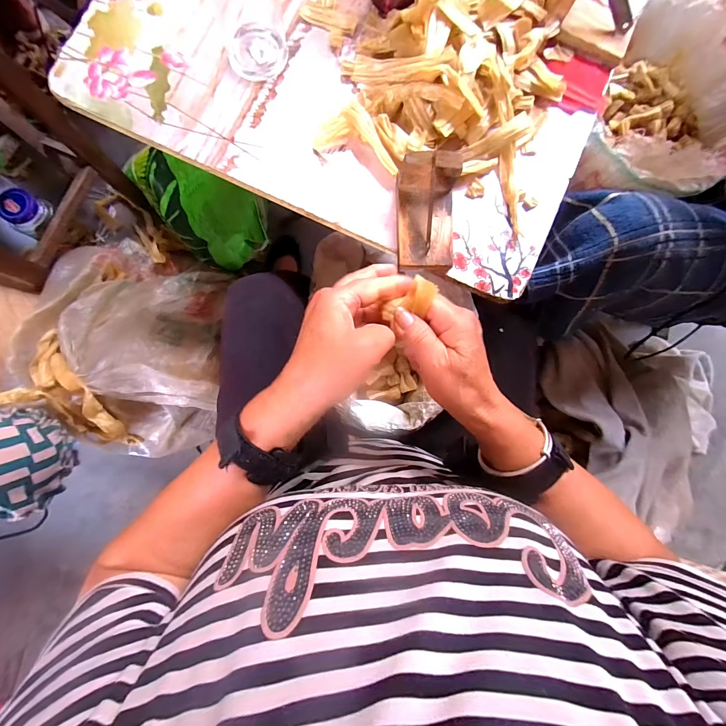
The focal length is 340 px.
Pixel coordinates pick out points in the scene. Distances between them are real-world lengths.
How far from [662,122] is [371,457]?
0.678m

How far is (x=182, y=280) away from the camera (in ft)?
2.422

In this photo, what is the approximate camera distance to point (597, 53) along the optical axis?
1.342 feet

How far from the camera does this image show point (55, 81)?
37.5 centimetres

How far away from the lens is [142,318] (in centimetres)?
62.7

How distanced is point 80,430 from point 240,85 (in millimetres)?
669

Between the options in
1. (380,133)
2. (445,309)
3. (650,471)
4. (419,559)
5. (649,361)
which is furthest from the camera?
(649,361)

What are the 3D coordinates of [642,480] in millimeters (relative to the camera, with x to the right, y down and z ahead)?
(481, 203, 578)

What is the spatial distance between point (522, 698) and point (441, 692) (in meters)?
0.033

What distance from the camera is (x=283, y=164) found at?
393mm

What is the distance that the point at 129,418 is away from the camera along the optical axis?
2.113 ft

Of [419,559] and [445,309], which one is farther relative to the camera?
[445,309]

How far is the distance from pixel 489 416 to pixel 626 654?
0.143 m

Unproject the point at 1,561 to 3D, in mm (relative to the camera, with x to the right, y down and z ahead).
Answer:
(-862, 474, 801)

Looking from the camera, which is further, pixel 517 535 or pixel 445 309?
pixel 445 309

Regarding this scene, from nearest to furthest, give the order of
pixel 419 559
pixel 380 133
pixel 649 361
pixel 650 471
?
pixel 419 559 < pixel 380 133 < pixel 650 471 < pixel 649 361

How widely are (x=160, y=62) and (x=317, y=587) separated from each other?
0.555 metres

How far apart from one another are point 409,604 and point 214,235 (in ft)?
2.345

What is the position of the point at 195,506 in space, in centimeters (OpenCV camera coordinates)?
(-12.6, 10.8, 25.2)

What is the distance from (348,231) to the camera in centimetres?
39.1

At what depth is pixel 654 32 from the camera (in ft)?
1.671

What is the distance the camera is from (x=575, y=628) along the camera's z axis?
0.537ft

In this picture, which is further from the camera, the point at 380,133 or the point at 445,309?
the point at 380,133
